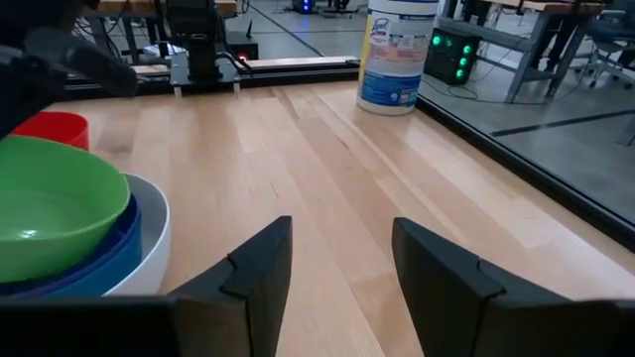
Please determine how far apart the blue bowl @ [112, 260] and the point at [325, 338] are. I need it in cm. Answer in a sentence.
The distance from the blue bowl @ [112, 260] to the point at [325, 338] is 15.4 cm.

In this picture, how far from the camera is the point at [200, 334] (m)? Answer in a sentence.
The camera is separated from the point at [200, 334] by 0.040 m.

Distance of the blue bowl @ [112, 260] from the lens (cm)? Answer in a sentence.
Looking through the camera, the blue bowl @ [112, 260] is about 20.3 cm away.

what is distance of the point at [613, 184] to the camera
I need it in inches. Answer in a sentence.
The point at [613, 184] lies at roughly 79.5 in from the camera.

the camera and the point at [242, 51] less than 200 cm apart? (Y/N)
N

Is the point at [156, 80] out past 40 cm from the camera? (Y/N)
Y

